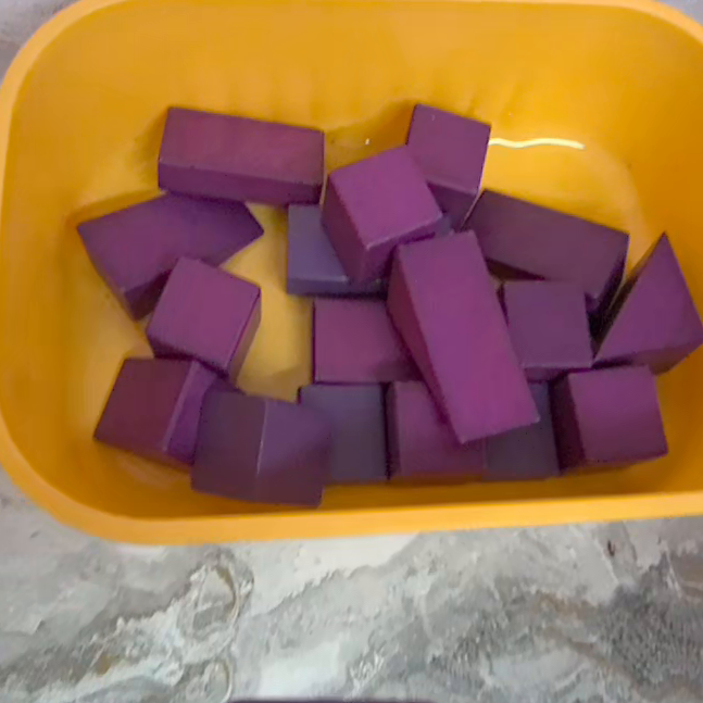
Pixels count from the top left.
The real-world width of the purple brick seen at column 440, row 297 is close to 3 cm.
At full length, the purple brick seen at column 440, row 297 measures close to 6 cm.
